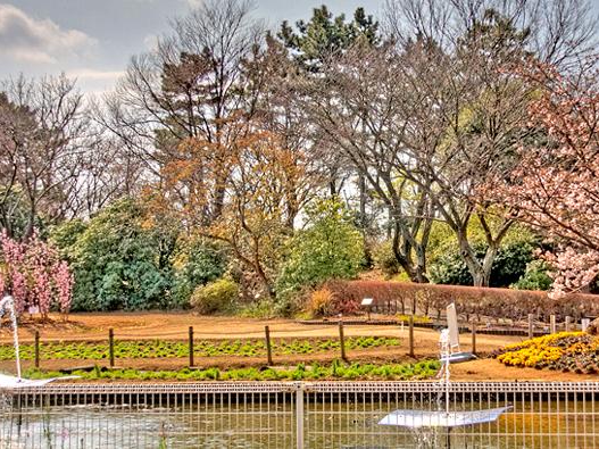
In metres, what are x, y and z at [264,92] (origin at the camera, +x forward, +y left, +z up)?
(42.04, 1.60, 6.02)

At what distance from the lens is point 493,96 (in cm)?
3154

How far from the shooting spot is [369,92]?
32635mm

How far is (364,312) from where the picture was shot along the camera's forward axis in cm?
2920

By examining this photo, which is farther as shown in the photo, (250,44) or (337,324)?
(250,44)

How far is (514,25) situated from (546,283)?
9.58 m

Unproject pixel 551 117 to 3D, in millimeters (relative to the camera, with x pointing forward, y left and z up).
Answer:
(20016, -5572, 2361)

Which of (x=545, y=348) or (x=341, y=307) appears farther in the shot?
(x=341, y=307)

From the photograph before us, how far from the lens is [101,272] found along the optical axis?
123 feet

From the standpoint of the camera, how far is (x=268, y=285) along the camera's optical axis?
3381 cm

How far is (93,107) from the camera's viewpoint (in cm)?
4542

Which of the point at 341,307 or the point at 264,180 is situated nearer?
the point at 341,307

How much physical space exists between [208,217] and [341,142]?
6976 mm

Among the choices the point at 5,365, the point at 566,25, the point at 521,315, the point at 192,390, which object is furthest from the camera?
the point at 566,25

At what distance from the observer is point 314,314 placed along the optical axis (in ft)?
96.4

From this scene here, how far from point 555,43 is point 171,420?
84.8ft

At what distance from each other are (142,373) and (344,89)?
17.9 meters

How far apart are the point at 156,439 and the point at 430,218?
78.2 feet

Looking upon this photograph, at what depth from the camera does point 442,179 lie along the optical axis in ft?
107

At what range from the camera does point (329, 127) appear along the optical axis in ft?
108

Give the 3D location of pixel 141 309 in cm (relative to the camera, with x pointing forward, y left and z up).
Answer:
(3698, 630, -340)

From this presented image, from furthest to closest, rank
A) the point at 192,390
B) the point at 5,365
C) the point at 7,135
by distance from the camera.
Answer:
the point at 7,135, the point at 5,365, the point at 192,390

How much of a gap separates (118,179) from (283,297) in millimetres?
20101
